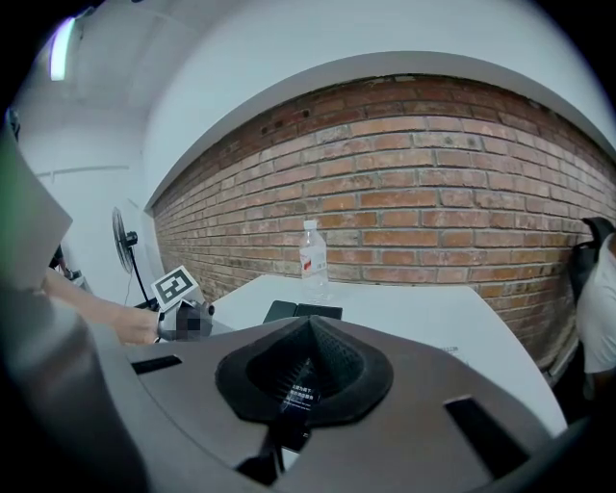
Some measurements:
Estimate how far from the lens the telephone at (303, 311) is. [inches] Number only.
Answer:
8.4
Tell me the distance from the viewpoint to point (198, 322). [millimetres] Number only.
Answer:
151
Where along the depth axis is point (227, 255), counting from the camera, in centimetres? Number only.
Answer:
76.7
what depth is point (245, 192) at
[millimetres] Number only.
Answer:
614
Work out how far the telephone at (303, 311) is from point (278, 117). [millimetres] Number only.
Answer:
680
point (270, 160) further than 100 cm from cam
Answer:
No
